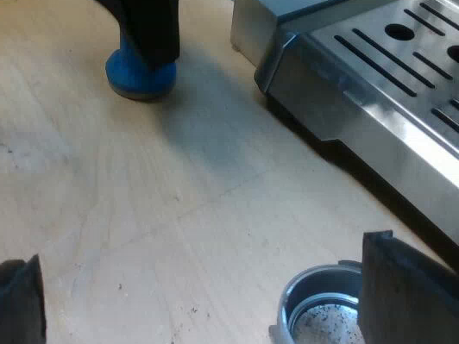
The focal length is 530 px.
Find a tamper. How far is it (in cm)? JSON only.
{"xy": [140, 78], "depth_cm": 36.3}
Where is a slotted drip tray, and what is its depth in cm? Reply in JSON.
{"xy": [399, 56], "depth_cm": 32.5}
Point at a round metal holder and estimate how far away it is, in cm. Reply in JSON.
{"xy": [319, 319], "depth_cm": 24.8}
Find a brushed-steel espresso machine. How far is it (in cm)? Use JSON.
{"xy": [295, 13], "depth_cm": 36.6}
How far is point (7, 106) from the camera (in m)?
0.363
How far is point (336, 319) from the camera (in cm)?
24.8
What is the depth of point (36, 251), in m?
0.287
